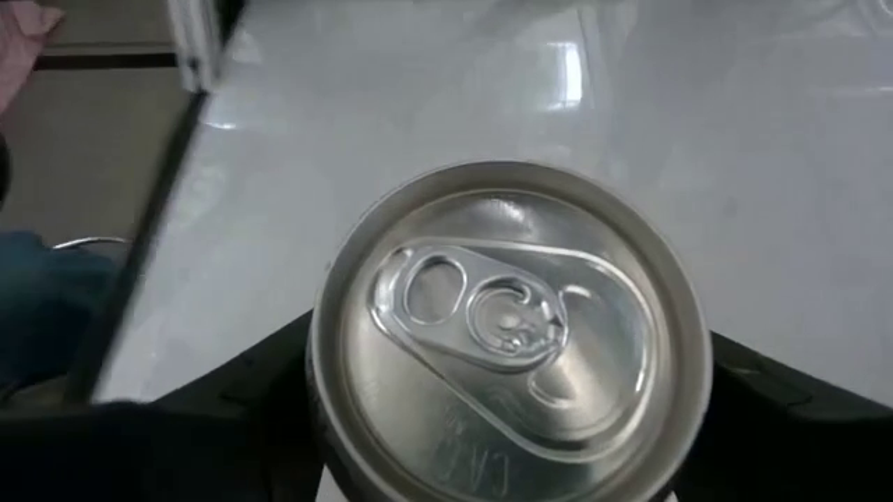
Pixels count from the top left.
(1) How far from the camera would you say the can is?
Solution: 0.064 m
